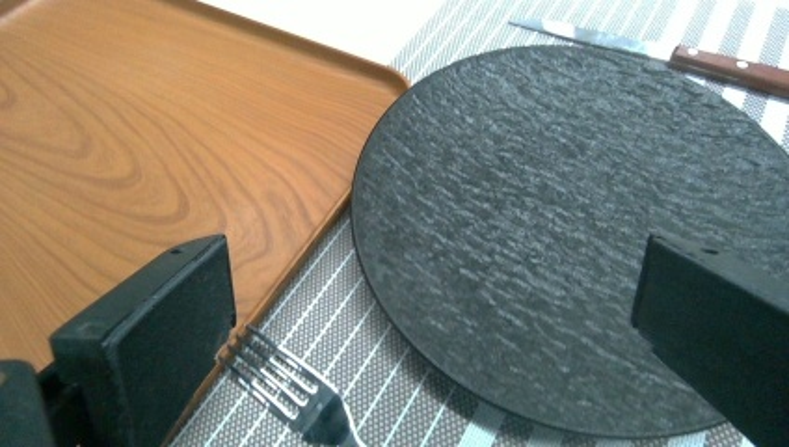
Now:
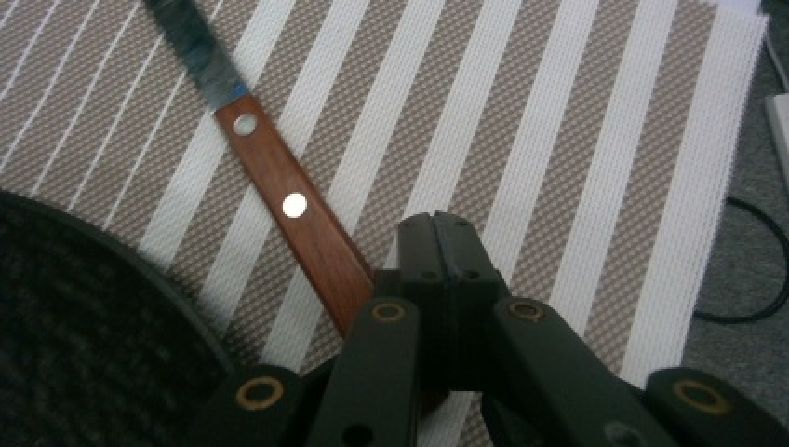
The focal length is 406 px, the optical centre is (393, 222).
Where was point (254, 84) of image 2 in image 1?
[674, 49]
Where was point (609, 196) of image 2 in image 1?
out of view
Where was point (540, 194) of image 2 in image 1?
out of view
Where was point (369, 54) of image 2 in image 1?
[732, 43]
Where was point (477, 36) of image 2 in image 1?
out of view
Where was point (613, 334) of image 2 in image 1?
out of view
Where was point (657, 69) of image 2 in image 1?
out of view
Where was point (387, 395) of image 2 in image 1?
on the gripper
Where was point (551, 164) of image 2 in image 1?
out of view
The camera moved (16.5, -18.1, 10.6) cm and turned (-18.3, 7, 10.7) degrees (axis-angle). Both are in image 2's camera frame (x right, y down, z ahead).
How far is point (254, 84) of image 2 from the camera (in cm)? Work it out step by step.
In image 1: (674, 49)
Lens distortion: small
Without the rotation = (674, 49) rotated by (18.3, -7, -10.7) degrees = (607, -170)
Shift in x = 607 - 254 = 353 px
Pixels from centre = 607 - 393 = 214 px
Depth = (focal length × move right - pixels from centre × move ahead) / shift = (406 × 16.5 - 214 × 10.6) / 353 = (6699 - 2268.4) / 353 = 4430.6 / 353 = 12.6 cm
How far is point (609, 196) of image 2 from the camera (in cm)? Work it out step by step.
In image 1: out of view, so can't triangulate
Depth ≈ 11.3 cm
